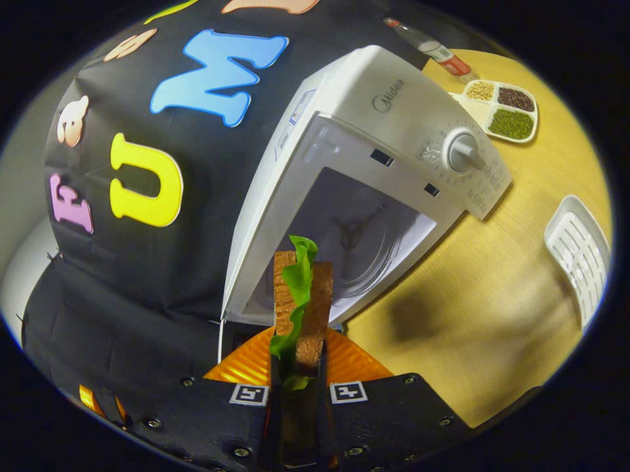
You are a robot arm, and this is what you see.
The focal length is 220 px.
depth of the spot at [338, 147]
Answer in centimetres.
Approx. 14.8 centimetres
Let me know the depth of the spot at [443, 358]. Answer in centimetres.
Approx. 19.4 centimetres
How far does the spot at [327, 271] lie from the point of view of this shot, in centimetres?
Approx. 11.8 centimetres
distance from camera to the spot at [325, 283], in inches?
Approx. 4.5 inches
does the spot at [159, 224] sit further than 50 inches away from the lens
No
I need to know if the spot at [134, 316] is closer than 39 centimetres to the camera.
No
